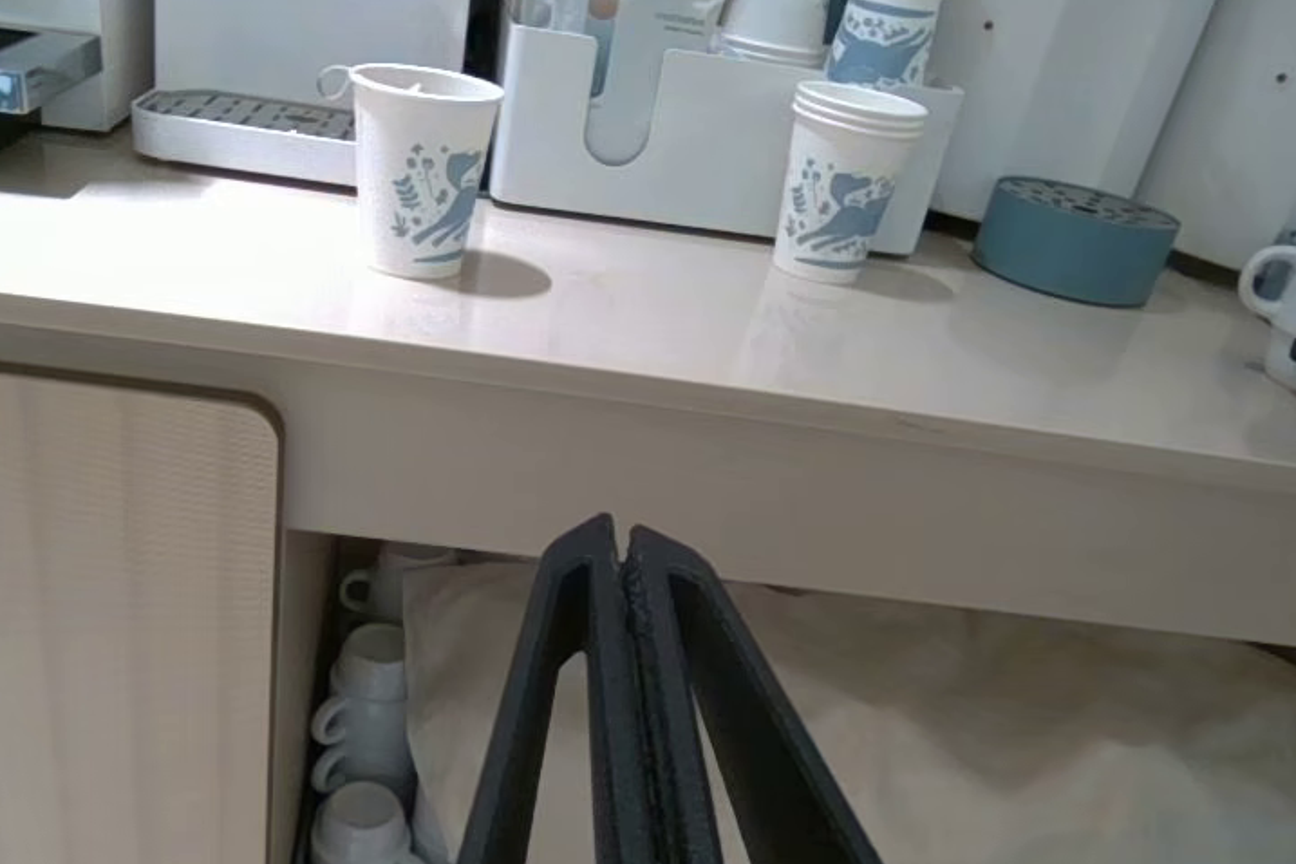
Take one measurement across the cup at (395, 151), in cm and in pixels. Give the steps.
Real span ≈ 10.2 cm
Endpoints: (369, 262), (416, 65)
Apparent span = √((416 - 369)² + (262 - 65)²) = 203 px
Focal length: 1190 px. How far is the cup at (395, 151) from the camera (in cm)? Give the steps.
Depth = focal length · real span / apparent span = 1190 · 10.2 / 203 = 59.8 cm
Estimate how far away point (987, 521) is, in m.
0.587
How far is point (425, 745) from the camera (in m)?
0.831
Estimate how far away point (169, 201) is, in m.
0.649
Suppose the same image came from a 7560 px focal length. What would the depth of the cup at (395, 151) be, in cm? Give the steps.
Depth = focal length · real span / apparent span = 7560 · 10.2 / 203 = 379.9 cm
